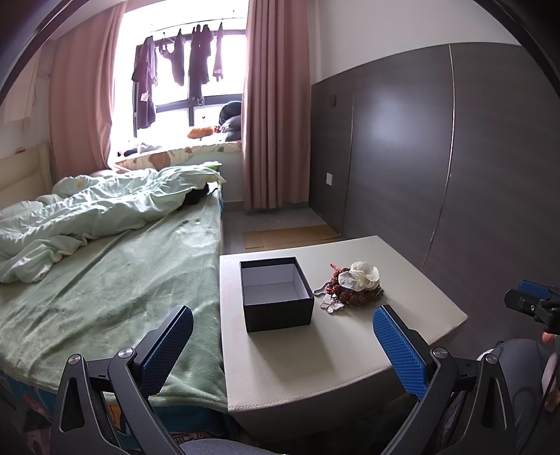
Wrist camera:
Camera-to-spot at (112, 189) range in meters?
0.89m
Camera-to-spot at (308, 270) range in meters?
0.45m
Camera-to-spot at (324, 63) range in meters?
1.28m
Camera-to-spot at (228, 193) range in meters?
1.85m
Camera-to-spot at (345, 180) range in meters?
1.34m
Camera-to-spot at (368, 288) range in meters?
0.35m
